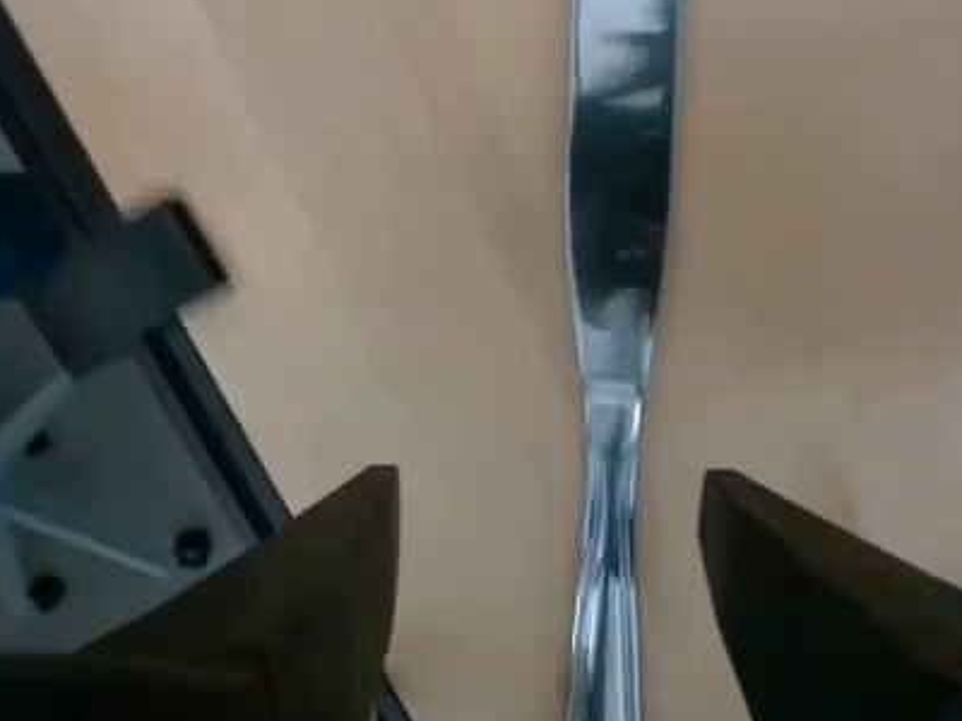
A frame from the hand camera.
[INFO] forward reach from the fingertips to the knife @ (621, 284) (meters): 0.048
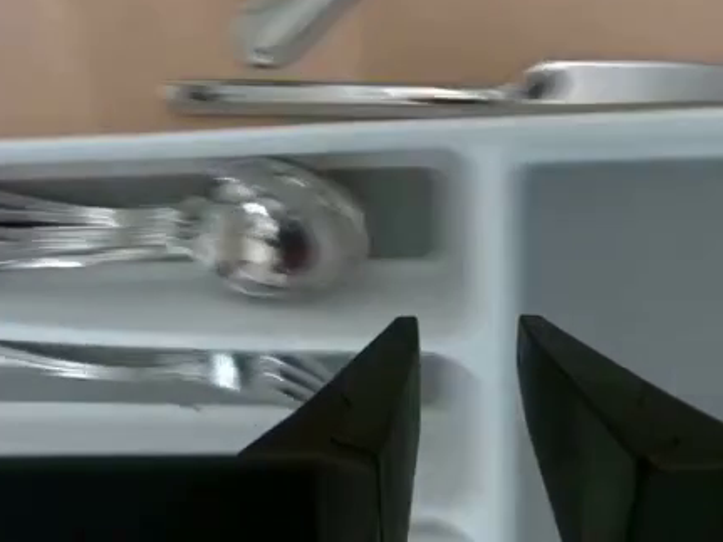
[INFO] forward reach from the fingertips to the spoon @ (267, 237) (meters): 0.052
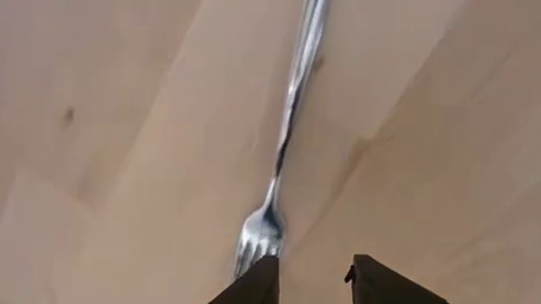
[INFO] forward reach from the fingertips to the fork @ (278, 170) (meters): 0.077
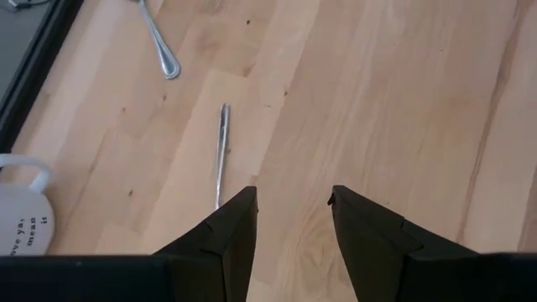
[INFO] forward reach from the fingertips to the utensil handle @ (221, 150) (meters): 0.172
